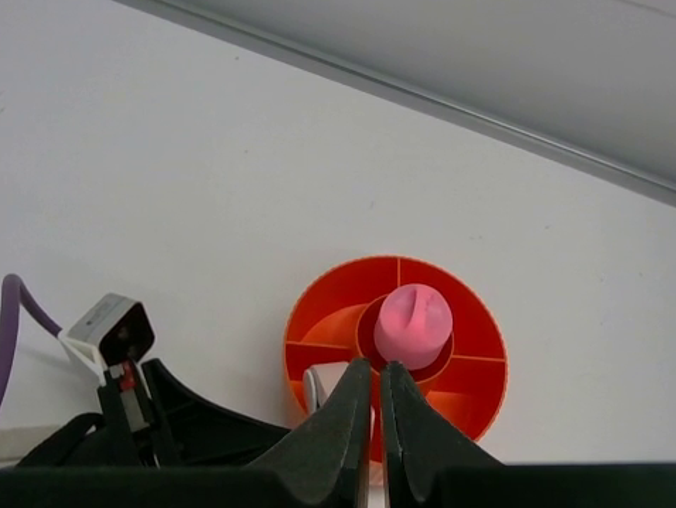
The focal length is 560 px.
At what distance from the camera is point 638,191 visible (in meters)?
0.62

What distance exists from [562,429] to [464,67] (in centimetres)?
41.6

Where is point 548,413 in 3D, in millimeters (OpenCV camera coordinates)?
(174, 132, 440)

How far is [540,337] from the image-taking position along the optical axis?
0.48 m

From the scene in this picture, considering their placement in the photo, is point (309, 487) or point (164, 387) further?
point (164, 387)

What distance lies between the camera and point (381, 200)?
54.7cm

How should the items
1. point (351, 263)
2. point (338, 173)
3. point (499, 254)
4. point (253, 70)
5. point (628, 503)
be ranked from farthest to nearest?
point (253, 70) > point (338, 173) > point (499, 254) > point (351, 263) > point (628, 503)

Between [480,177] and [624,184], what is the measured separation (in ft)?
0.61

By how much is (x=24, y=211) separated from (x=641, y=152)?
642 millimetres

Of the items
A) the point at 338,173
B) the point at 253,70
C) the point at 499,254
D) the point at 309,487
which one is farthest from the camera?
the point at 253,70

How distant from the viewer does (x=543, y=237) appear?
1.779 ft

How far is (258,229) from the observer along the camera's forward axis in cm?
51.3

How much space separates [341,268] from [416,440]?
303 millimetres

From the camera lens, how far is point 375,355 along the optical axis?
1.083 ft

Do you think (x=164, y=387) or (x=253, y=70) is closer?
(x=164, y=387)

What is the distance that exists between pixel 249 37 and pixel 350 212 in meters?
0.30

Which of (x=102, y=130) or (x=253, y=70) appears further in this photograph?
(x=253, y=70)

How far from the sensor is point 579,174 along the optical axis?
598 mm

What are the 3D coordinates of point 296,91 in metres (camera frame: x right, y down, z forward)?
(-0.044, -0.175, 0.621)

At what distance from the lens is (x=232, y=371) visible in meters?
0.44

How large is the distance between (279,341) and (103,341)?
0.15 m

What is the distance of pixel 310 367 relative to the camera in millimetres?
353

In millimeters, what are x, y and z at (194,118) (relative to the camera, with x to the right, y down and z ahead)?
(-143, -136, 583)
